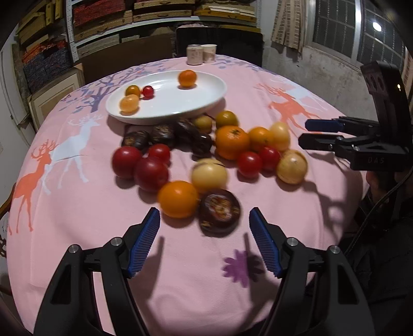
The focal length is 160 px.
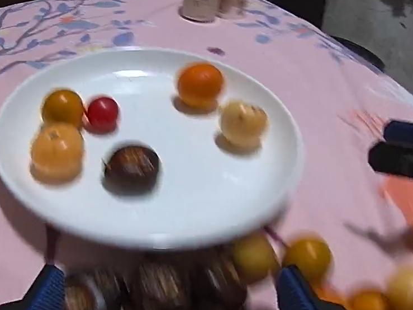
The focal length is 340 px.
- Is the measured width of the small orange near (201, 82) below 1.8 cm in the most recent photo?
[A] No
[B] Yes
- [A] No
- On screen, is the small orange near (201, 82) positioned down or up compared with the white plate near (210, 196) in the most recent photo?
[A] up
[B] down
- [A] up
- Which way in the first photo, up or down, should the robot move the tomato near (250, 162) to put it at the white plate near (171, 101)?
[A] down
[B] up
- [B] up
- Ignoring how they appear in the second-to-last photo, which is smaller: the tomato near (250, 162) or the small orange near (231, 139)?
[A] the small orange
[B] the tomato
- [B] the tomato
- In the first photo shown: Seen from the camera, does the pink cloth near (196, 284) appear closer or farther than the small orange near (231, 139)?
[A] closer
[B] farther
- [A] closer
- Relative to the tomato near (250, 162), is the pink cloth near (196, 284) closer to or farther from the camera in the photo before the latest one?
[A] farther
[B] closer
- [B] closer
